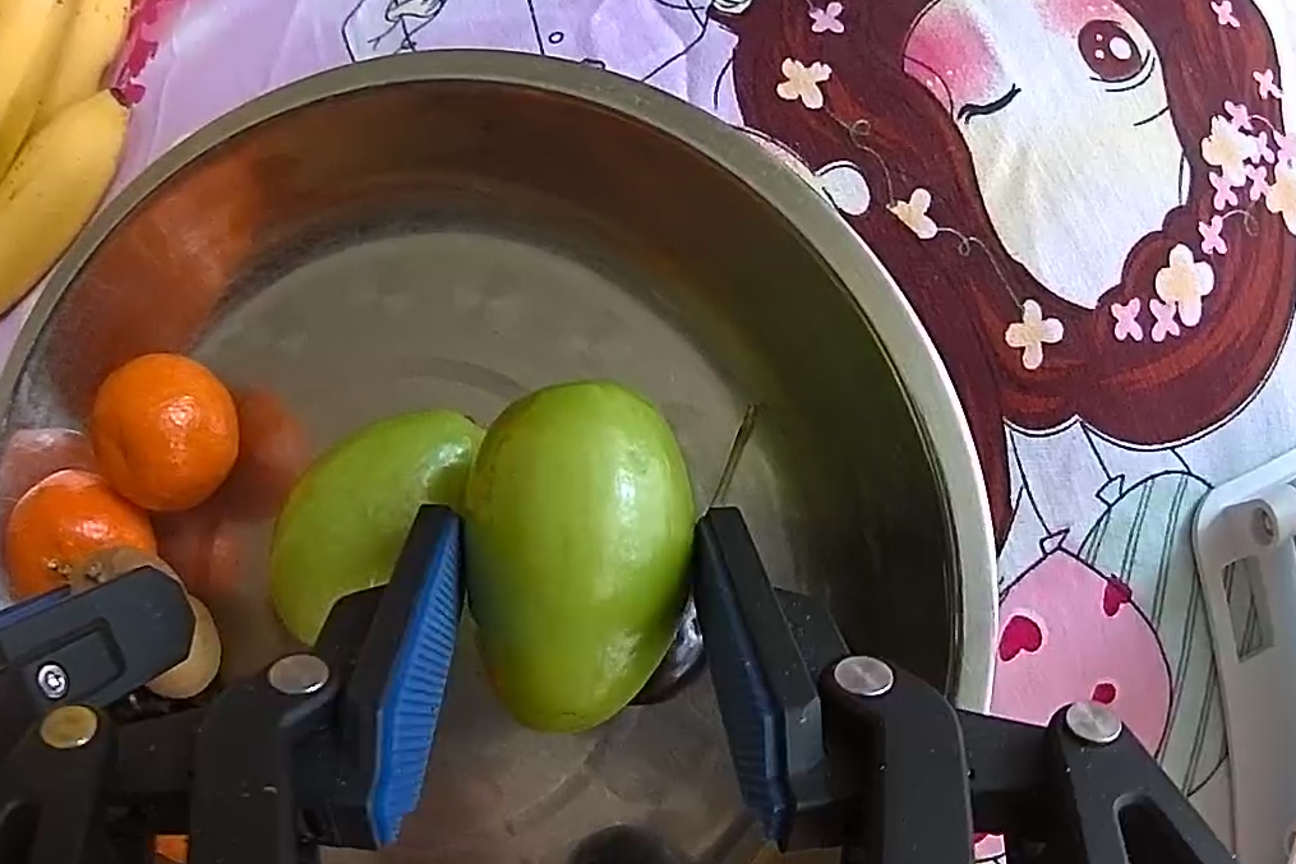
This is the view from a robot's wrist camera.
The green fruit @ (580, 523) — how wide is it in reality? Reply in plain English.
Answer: About 1.3 in, judging by the image.
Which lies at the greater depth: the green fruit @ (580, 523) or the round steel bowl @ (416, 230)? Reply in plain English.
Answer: That would be the round steel bowl.
